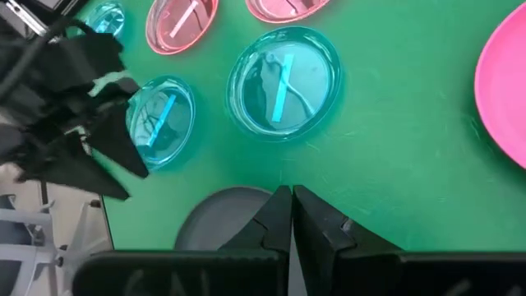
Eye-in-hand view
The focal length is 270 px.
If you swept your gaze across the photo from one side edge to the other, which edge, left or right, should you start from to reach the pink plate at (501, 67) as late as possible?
Left.

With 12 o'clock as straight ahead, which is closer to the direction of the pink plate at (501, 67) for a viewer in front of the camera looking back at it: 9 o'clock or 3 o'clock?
9 o'clock.

